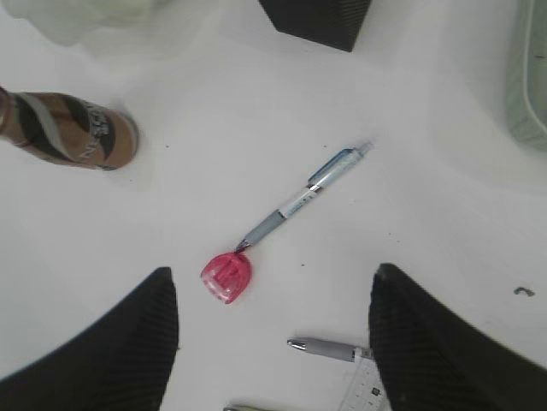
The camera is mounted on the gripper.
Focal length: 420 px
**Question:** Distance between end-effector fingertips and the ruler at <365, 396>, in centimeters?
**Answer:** About 25.9 cm

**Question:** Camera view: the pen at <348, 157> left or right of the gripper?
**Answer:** Right

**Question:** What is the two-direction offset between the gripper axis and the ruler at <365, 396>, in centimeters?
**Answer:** 7.5 cm to the right, 21.0 cm down

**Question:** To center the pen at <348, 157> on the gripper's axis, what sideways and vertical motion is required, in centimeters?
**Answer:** 6.8 cm to the right, 4.7 cm down

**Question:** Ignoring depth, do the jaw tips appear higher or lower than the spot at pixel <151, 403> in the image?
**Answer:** Higher

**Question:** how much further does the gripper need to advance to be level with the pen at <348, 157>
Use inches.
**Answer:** About 8.8 in

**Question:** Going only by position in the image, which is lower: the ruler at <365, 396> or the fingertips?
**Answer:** The ruler at <365, 396>

